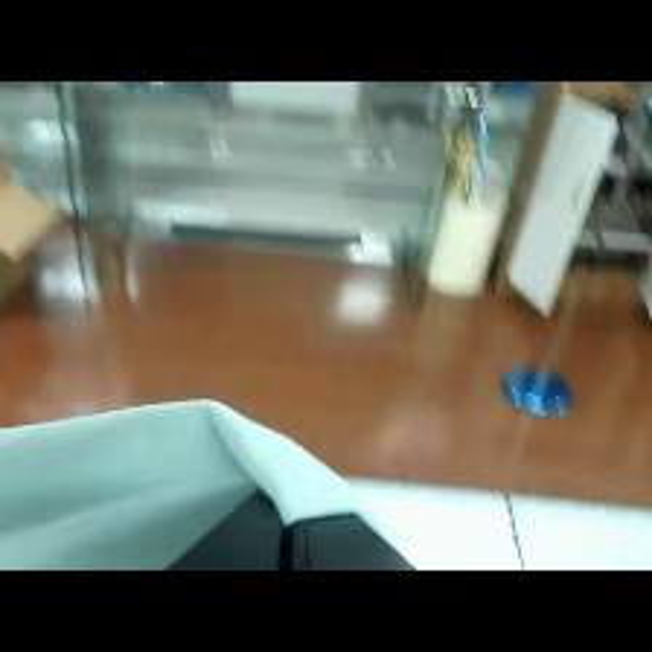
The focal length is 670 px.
Operator: What is the depth value of the spot at <557, 519>? Give it in centimeters.
Robot: Around 91.8 cm
Operator: For this image, is the spot at <539, 531> less than 46 cm away from the camera? Write 1 for yes and 0 for no.
Robot: 0
Operator: Depth of the spot at <429, 545> from the viewer? Give it in centimeters.
Robot: Around 86.4 cm
Operator: Let me know the depth of the spot at <589, 534>. Give it in centimeters.
Robot: Around 90.4 cm
Operator: What's the z-distance of the spot at <571, 534> from the camera? Give it in centimeters.
Robot: Around 89.9 cm
Operator: How far away from the viewer does the spot at <458, 528> sit? Give it in centimeters.
Robot: Around 89.2 cm
